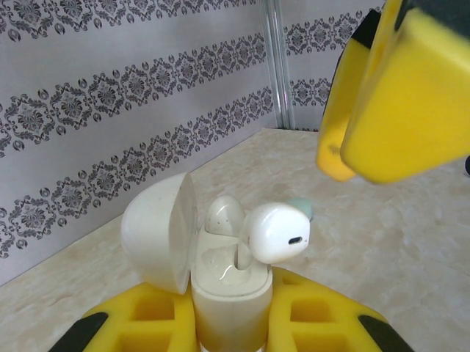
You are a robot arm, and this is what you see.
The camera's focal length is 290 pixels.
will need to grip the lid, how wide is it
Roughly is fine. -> Somewhere near 20 mm.
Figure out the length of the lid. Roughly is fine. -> 29 mm, roughly.
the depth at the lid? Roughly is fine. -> About 67 mm from the camera.
